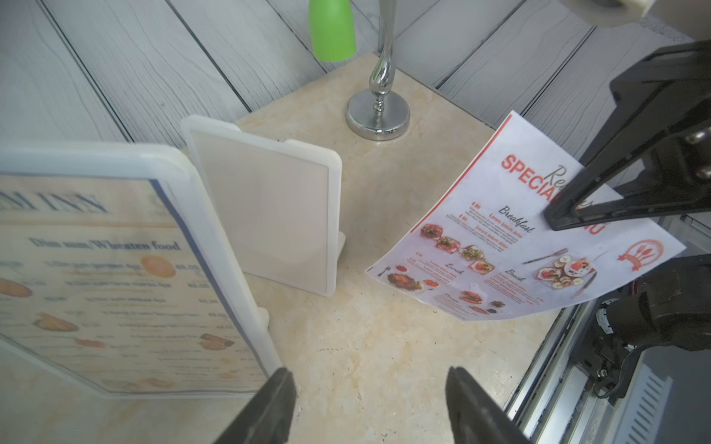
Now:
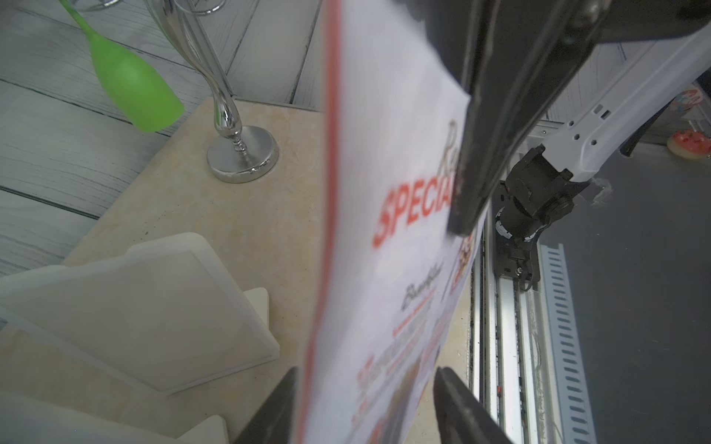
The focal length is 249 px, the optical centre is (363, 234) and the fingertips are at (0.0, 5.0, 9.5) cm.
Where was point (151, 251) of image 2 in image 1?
[300, 151]
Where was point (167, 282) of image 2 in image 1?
[295, 182]
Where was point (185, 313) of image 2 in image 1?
[291, 214]
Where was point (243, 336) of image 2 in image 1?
[315, 260]
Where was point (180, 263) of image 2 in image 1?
[313, 172]
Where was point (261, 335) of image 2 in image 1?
[329, 267]
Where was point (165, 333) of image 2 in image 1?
[269, 221]
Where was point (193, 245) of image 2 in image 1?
[331, 163]
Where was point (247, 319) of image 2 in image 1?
[328, 246]
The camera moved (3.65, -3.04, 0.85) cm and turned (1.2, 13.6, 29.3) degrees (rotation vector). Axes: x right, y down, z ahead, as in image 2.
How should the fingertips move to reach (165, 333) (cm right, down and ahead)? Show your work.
Same point in image 1: (269, 221)
Lens distortion: small, but non-square pixels can throw off triangulation
Depth ≈ 25.3 cm
Right of the camera ≈ -20.3 cm
Down from the camera ≈ 9.4 cm
Offset = (right, down, depth) − fingertips = (-20.3, 9.4, 25.3) − (0.0, 5.0, 9.5) = (-20.3, 4.4, 15.8) cm
Between the fingers? no
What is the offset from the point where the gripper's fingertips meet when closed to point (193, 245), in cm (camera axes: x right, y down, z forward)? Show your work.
Same point in image 1: (331, 163)
Lens distortion: small, but non-square pixels can throw off triangulation
Depth ≈ 20.9 cm
Right of the camera = (x − centre x) × depth / focal length = (193 − 363) × 20.9 / 249 = -14.3 cm
Down from the camera = (y − centre y) × depth / focal length = (245 − 234) × 20.9 / 249 = 0.9 cm
Offset = (right, down, depth) − fingertips = (-14.3, 0.9, 20.9) − (0.0, 5.0, 9.5) = (-14.3, -4.1, 11.4) cm
Between the fingers? no
